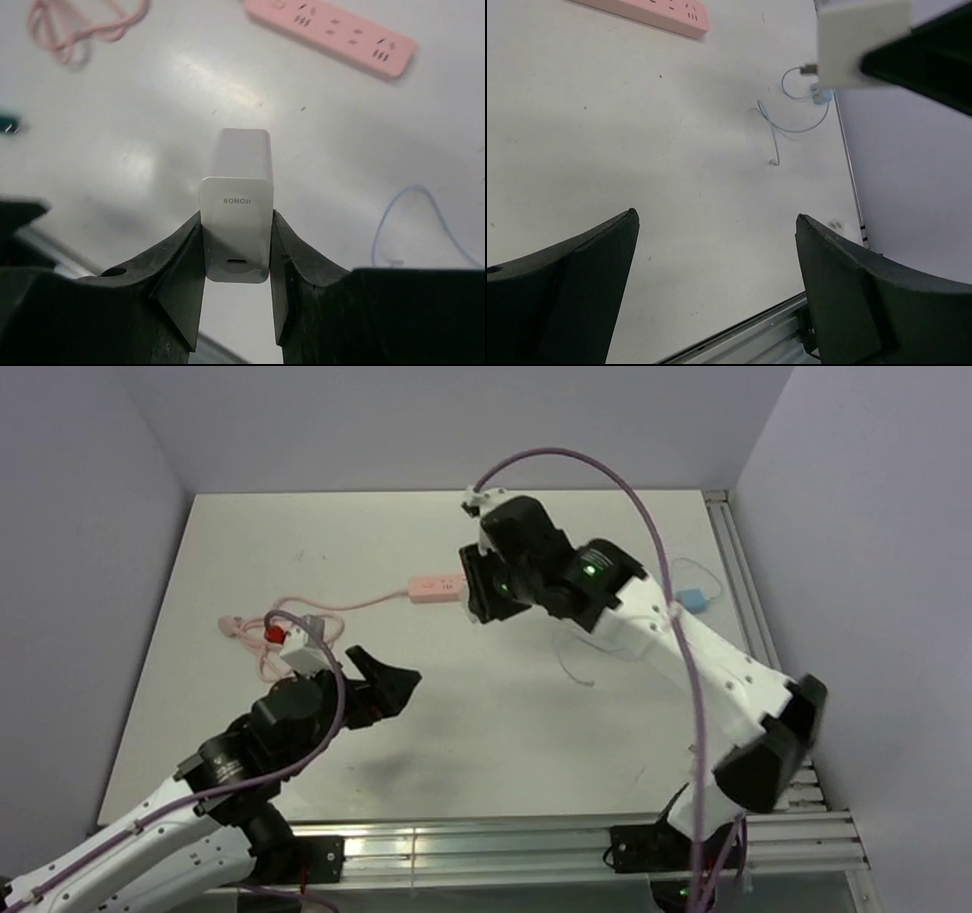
| depth of the charger block at (862, 39) | 7.5 inches |
| range offset the spot at pixel (742, 142) behind the spot at pixel (520, 89) | 7.8 inches |
| viewer distance to the spot at pixel (899, 306) | 2.3 inches |
| viewer distance to the spot at pixel (742, 195) | 17.9 inches |
| distance camera to the spot at pixel (681, 108) | 16.1 inches |
